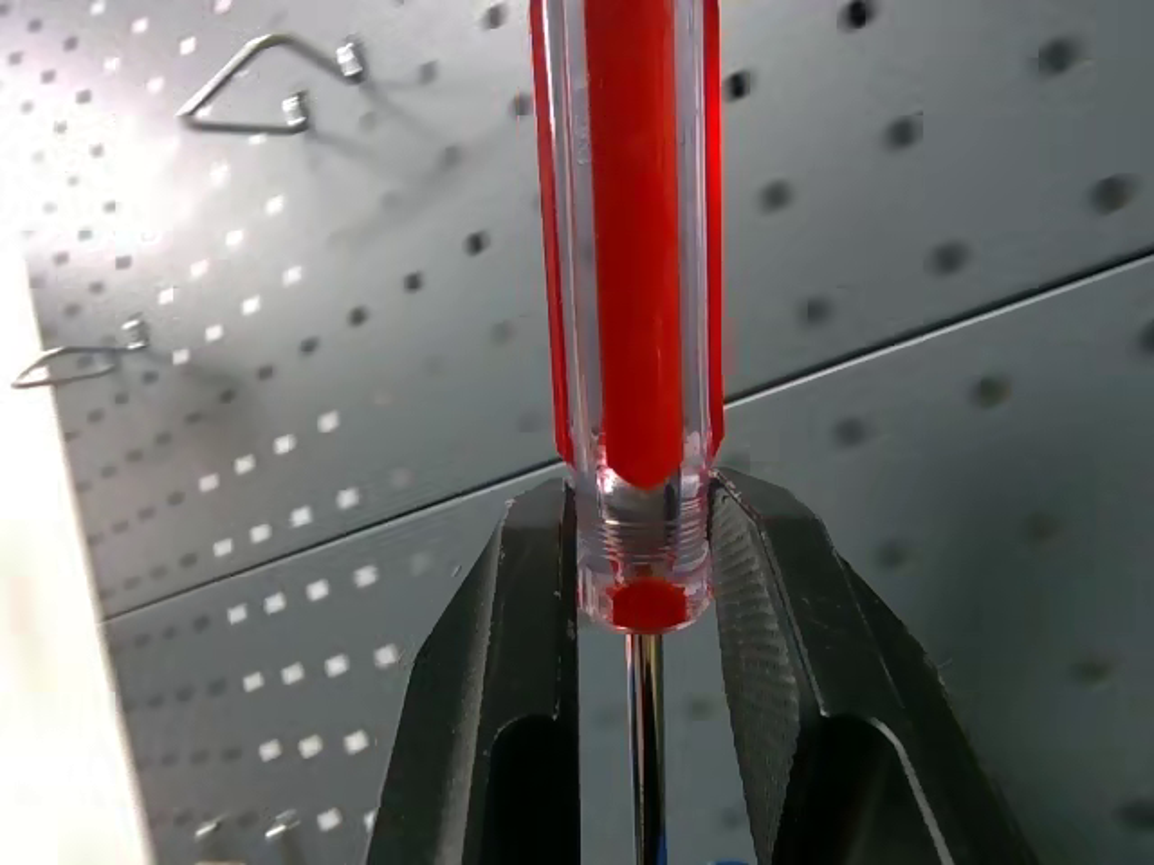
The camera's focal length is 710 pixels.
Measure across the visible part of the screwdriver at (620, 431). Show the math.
Real size ≈ 2.3 cm
Opposite edges: (556, 433), (722, 429)
Apparent size = √((722 - 556)² + (433 - 429)²) = 166 px
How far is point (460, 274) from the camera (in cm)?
20.6
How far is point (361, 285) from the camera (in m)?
0.223
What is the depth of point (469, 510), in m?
0.212
